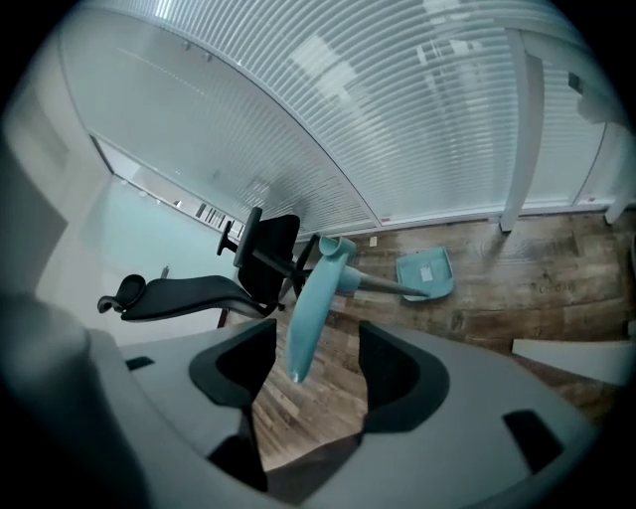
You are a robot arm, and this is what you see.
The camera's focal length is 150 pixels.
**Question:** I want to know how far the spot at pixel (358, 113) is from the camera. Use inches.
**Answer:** The distance from the camera to the spot at pixel (358, 113) is 13.9 inches.

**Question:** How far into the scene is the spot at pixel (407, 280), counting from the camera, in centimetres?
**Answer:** Seen from the camera, the spot at pixel (407, 280) lies at a depth of 63.3 centimetres.

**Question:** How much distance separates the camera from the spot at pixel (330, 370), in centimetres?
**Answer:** The z-distance from the camera to the spot at pixel (330, 370) is 66.0 centimetres.

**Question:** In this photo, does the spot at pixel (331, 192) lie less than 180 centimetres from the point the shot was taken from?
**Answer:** yep

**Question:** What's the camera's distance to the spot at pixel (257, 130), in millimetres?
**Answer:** In this image, the depth of the spot at pixel (257, 130) is roughly 470 millimetres.

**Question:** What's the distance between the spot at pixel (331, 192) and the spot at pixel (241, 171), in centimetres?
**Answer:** The estimated distance from the spot at pixel (241, 171) to the spot at pixel (331, 192) is 48.9 centimetres.

